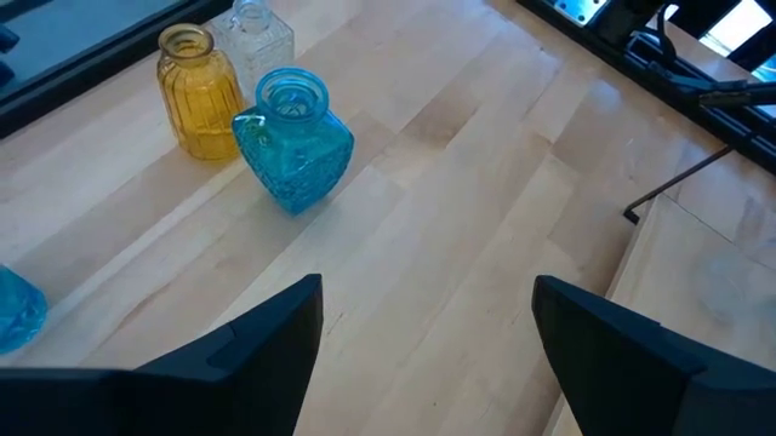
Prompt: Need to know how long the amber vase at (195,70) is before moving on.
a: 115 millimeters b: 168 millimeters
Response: a

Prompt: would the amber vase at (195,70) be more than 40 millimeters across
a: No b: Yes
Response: b

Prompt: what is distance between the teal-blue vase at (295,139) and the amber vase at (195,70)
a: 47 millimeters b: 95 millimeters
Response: b

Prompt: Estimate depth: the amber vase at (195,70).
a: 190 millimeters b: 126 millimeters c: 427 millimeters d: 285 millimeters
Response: d

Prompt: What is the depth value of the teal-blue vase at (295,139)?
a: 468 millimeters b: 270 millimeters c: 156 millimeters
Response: b

